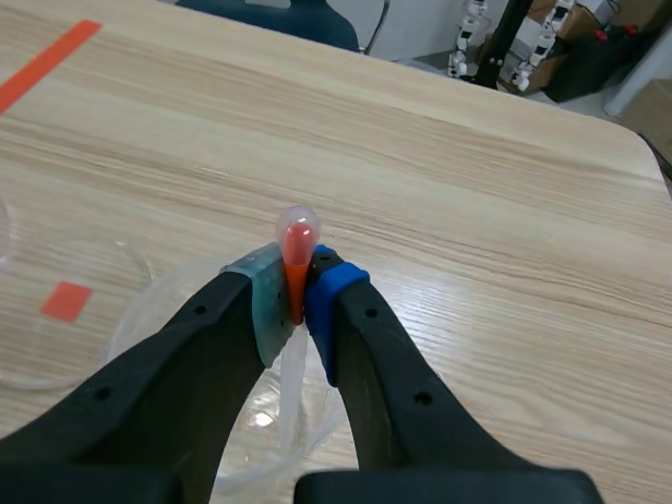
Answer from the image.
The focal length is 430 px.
1. How far does pixel (467, 28) lie from the point of view of this shot (cm)?
151.7
2. Straight-line distance, pixel (278, 84) to pixel (12, 339) (cm)?
27.9
3. Find a dropper and give the pixel. It may not be in the frame, in which case answer can't see it.
(297, 236)
